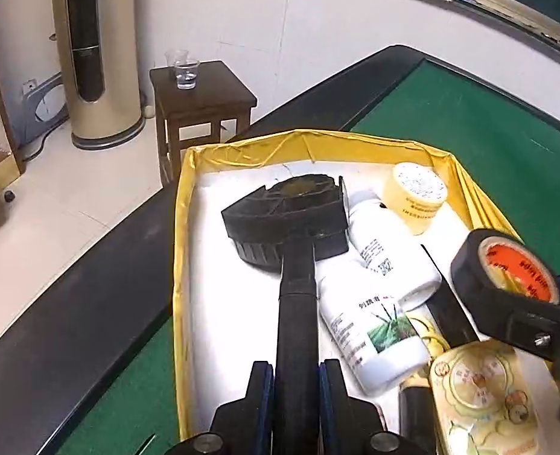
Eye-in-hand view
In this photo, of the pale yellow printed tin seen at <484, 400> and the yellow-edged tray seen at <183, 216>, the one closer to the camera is the pale yellow printed tin.
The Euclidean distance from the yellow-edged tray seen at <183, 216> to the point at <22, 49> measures 1678mm.
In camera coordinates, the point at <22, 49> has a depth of 1190mm.
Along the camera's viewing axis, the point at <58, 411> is 127mm out.
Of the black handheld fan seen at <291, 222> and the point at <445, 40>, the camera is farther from the point at <445, 40>.
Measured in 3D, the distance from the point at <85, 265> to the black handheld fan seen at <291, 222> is 117mm.
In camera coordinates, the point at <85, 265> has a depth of 187mm.
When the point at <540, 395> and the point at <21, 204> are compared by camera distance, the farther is the point at <21, 204>.
